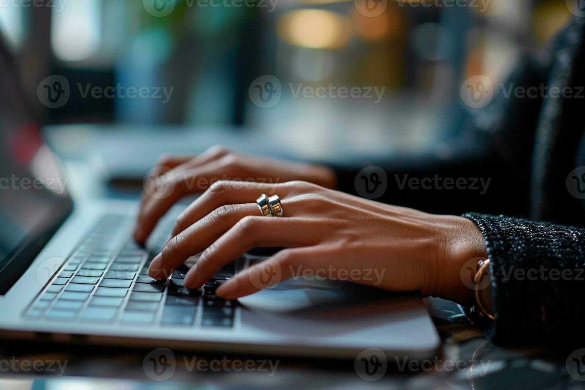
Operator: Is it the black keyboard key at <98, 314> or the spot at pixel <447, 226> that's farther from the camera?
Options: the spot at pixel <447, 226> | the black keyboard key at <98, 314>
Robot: the spot at pixel <447, 226>
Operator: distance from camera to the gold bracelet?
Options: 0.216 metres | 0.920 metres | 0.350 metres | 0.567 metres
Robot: 0.350 metres
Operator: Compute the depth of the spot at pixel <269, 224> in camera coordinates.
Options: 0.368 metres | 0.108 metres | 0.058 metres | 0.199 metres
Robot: 0.368 metres
